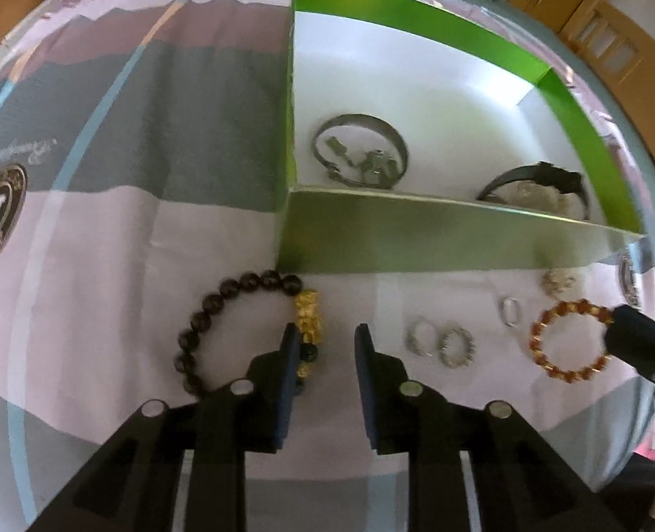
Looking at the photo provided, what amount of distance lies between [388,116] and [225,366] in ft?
0.617

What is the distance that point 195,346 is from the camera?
0.116 meters

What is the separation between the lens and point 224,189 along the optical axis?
14.5 centimetres

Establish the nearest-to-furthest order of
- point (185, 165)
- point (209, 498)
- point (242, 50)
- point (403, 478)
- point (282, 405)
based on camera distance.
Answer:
point (209, 498)
point (282, 405)
point (403, 478)
point (185, 165)
point (242, 50)

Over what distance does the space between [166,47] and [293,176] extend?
22.6cm

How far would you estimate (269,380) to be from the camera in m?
0.084

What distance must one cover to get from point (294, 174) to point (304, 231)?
24 mm

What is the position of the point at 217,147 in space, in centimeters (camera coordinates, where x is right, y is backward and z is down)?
(-6.3, -15.2, -6.8)

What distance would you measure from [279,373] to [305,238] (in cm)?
4.5

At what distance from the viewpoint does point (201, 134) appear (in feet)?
0.503

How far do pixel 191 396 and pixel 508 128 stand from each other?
0.328m

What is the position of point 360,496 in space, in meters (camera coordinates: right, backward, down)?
(0.016, -0.109, 0.110)

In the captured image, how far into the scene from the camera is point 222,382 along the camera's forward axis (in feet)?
0.380

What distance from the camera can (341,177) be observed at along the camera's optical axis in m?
0.157

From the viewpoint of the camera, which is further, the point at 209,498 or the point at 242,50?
the point at 242,50

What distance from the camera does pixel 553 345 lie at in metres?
0.161

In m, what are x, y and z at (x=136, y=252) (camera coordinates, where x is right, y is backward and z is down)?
(-0.092, -0.122, -0.006)

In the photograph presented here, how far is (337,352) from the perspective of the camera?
0.132m

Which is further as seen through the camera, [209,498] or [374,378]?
[374,378]

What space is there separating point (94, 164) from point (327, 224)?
155 millimetres

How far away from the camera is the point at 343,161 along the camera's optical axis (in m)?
0.164

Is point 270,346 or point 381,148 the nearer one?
point 270,346

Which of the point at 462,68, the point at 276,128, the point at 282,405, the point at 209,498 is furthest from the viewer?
the point at 462,68
